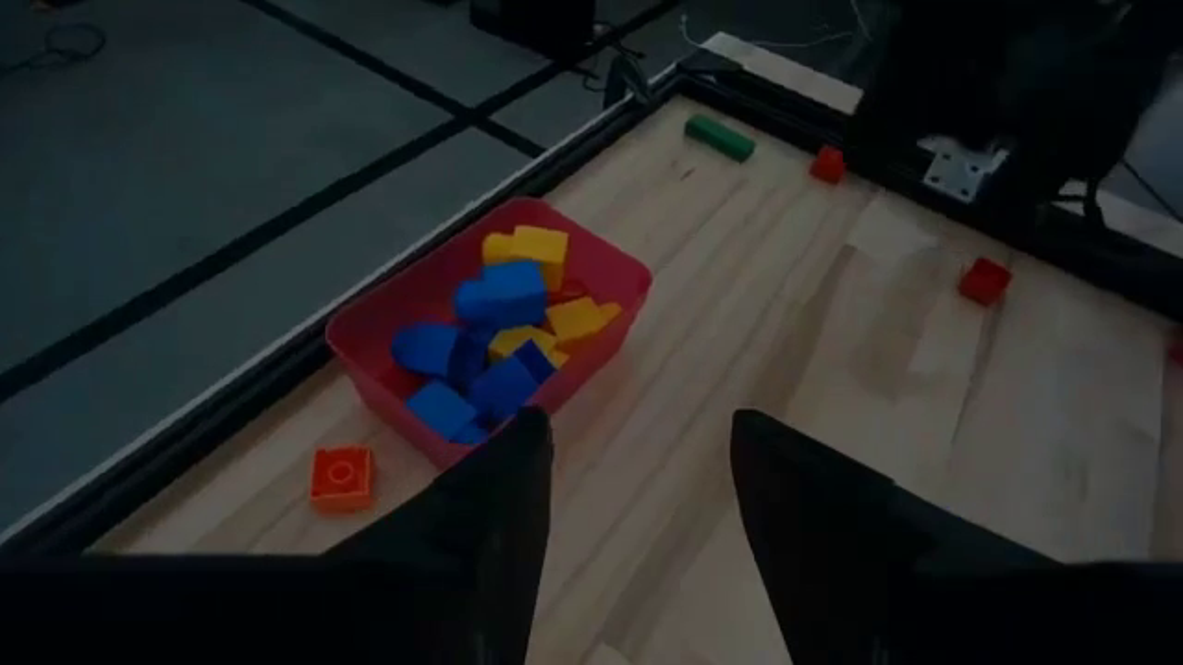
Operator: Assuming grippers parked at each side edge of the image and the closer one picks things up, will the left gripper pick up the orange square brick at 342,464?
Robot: Yes
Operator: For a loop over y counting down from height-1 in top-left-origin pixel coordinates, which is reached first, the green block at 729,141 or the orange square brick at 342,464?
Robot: The orange square brick
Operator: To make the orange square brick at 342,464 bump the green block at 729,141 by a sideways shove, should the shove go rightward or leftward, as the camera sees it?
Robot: Rightward
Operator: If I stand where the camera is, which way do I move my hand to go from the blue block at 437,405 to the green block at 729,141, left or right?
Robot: Right
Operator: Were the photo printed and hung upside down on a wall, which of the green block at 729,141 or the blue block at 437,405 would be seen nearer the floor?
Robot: The green block
